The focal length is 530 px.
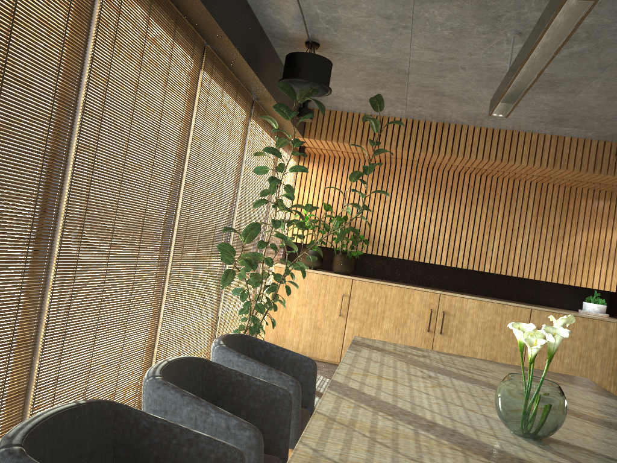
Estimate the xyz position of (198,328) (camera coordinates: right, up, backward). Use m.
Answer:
(-1.05, -0.93, -5.11)

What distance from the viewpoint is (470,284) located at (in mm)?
8171

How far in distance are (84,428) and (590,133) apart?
657 cm

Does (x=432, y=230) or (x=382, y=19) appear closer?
(x=382, y=19)

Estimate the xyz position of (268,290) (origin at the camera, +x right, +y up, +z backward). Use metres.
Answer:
(-0.49, -0.72, -6.49)

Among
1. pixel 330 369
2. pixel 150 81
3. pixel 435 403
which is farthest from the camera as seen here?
pixel 330 369

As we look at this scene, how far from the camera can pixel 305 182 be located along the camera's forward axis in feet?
28.5

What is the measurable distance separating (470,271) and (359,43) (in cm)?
453

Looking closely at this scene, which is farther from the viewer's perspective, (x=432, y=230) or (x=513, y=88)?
(x=432, y=230)

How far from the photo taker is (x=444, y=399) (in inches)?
108

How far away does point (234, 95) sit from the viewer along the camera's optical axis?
16.8ft

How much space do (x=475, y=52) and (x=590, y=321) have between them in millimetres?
4355

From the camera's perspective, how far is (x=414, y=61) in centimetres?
508

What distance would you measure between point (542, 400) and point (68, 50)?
271 centimetres

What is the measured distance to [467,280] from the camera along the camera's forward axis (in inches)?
322

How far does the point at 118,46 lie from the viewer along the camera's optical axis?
3.06 metres

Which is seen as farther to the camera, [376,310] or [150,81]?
[376,310]

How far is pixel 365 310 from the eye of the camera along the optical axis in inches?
300

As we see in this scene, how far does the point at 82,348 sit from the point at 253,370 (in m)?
1.03

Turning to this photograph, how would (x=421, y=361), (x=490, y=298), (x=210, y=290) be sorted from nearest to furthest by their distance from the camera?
(x=421, y=361)
(x=210, y=290)
(x=490, y=298)

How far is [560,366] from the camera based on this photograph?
716cm

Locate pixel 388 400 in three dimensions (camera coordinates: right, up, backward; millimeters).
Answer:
(385, -805, -2556)

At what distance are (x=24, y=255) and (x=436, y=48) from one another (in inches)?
146
